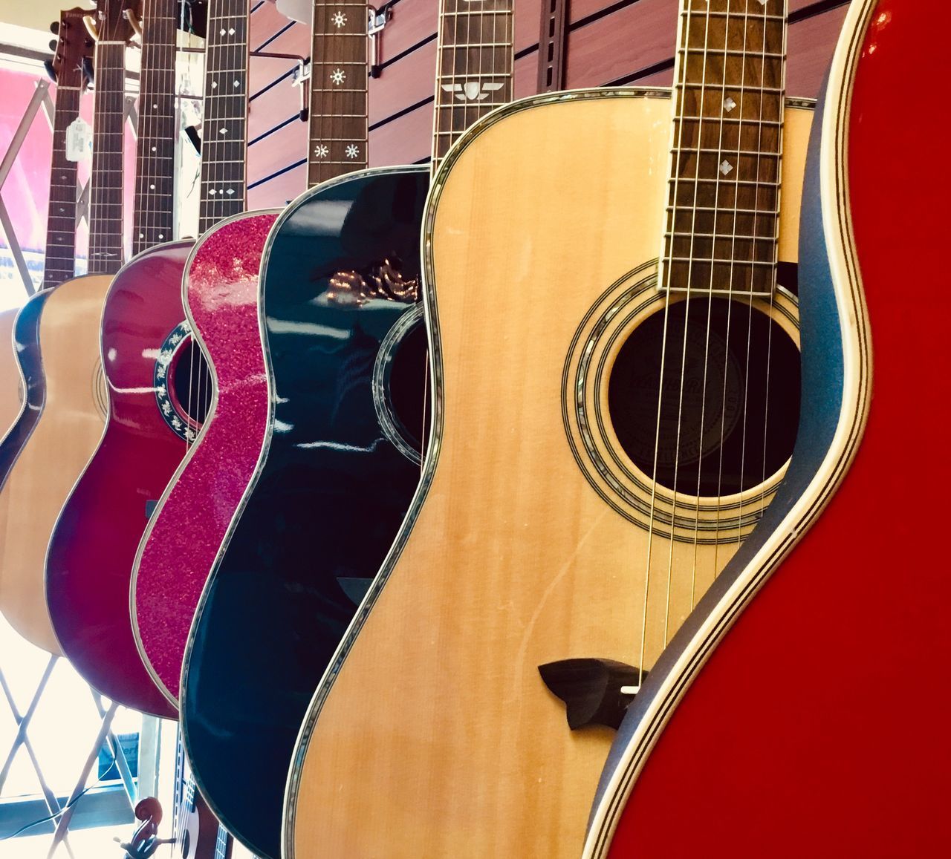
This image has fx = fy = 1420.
Measured in 3D, the distance from the spot at pixel (765, 564) to the guitar fretboard located at (107, 162) is 1516 mm.
The z-distance from the camera to the guitar fretboard located at (107, 162) is 2119 mm.
The distance from the camera to the spot at pixel (437, 675) is 1037 mm.
The spot at pixel (761, 688) has a depth from the camera of 878 mm.
Measured from the camera, the spot at pixel (765, 564) is 883 mm away.
The direct distance between the spot at pixel (931, 586) and the spot at pixel (437, 675) works out to 361 mm.
The photo places the spot at pixel (931, 586) at a depth of 865 mm.
